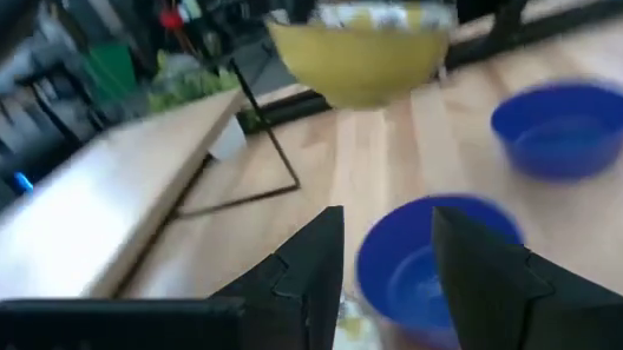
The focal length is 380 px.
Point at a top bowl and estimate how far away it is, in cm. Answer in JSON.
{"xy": [366, 52], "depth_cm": 19.3}
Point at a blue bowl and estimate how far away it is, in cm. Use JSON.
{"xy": [562, 124], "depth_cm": 39.7}
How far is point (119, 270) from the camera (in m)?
0.221
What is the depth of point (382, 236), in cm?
31.6
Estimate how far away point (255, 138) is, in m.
0.687
